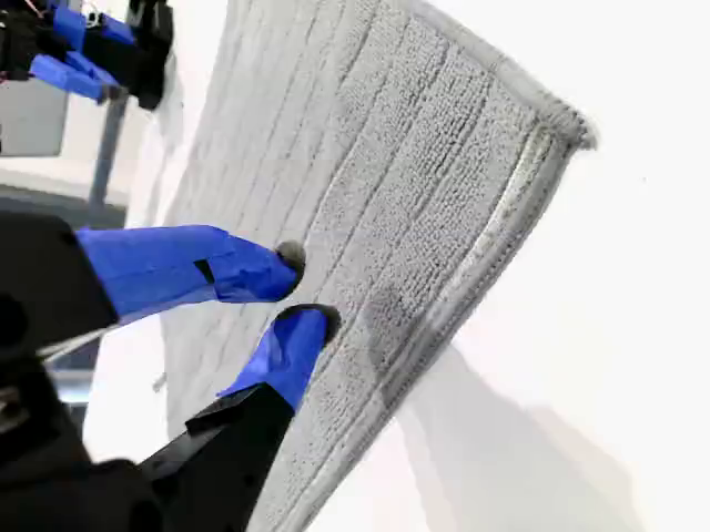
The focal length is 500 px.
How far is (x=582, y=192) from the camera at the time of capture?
0.334ft

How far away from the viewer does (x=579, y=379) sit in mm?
98

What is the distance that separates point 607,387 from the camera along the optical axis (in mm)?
93

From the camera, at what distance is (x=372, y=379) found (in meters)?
0.151

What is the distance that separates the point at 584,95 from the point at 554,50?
0.015 meters

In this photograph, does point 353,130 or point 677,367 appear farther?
point 353,130

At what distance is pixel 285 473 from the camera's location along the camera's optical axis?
0.185 m

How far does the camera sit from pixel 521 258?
11.3 centimetres

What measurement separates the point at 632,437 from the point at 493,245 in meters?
0.050

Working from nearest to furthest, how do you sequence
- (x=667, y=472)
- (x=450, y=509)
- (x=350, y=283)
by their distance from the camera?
(x=667, y=472) < (x=450, y=509) < (x=350, y=283)

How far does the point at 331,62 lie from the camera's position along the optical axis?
0.659 feet

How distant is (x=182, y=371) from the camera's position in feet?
1.052

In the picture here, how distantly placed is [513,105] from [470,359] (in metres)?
0.062

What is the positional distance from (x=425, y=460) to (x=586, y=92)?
95 millimetres

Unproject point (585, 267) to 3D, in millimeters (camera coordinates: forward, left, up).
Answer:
(100, -45, 0)

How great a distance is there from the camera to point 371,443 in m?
0.149

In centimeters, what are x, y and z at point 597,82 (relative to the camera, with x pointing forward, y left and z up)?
(10.1, -4.8, 3.7)

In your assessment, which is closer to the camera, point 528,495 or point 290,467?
point 528,495

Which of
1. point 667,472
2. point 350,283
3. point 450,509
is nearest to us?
point 667,472

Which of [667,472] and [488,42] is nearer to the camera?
[667,472]

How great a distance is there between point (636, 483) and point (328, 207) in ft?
0.426

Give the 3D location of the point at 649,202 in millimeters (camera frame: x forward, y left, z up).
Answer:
(90, -52, 11)
